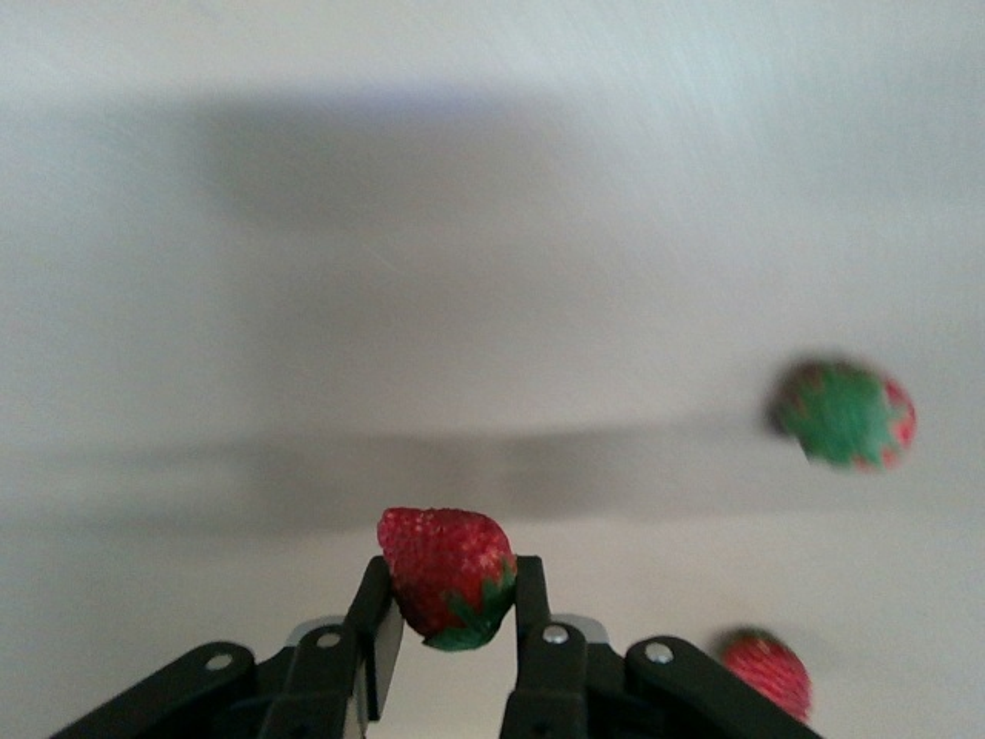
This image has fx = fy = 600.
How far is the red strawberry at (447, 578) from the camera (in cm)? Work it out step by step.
True size: about 3.3 cm
Edge pixels: (447, 508), (447, 650)
Size in the image = 650 - 508 = 142 px
Distance = focal length * true size / size in the image = 600 * 3.3 / 142 = 13.9 cm
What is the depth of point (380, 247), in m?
0.175
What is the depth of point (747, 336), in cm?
18.3
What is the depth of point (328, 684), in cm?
10.1
